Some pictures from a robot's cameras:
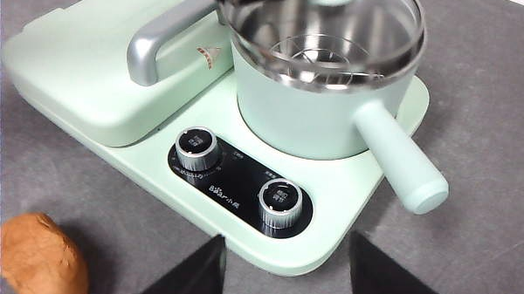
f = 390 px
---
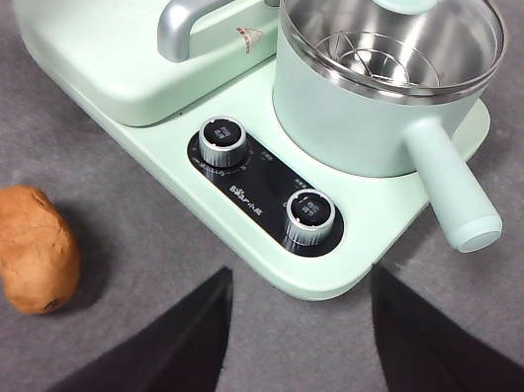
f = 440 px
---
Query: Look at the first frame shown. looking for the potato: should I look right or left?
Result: left
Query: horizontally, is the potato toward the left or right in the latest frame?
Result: left
